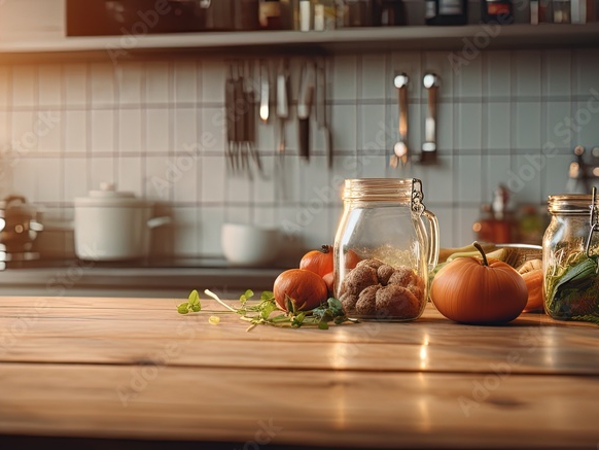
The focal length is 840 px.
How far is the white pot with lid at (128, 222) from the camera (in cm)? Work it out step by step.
Endpoints: (73, 220), (171, 220)
Physical size: about 31.1 cm
Apparent size = 171 - 73 = 98 px
Depth = focal length * physical size / apparent size = 840 * 31.1 / 98 = 266.6 cm
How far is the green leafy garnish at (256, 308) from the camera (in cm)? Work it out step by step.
Endpoints: (176, 308), (356, 319)
Physical size: about 20.9 cm
Apparent size = sqrt((356 - 176)^2 + (319 - 308)^2) = 180 px
Depth = focal length * physical size / apparent size = 840 * 20.9 / 180 = 97.5 cm
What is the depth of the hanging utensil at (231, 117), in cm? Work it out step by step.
Endpoints: (233, 74), (230, 171)
Physical size: about 33.0 cm
Apparent size = sqrt((233 - 230)^2 + (171 - 74)^2) = 97 px
Depth = focal length * physical size / apparent size = 840 * 33.0 / 97 = 285.8 cm
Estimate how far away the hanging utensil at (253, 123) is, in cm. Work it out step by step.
Endpoints: (260, 72), (262, 174)
Physical size: about 34.5 cm
Apparent size = sqrt((262 - 260)^2 + (174 - 72)^2) = 102 px
Depth = focal length * physical size / apparent size = 840 * 34.5 / 102 = 284.1 cm
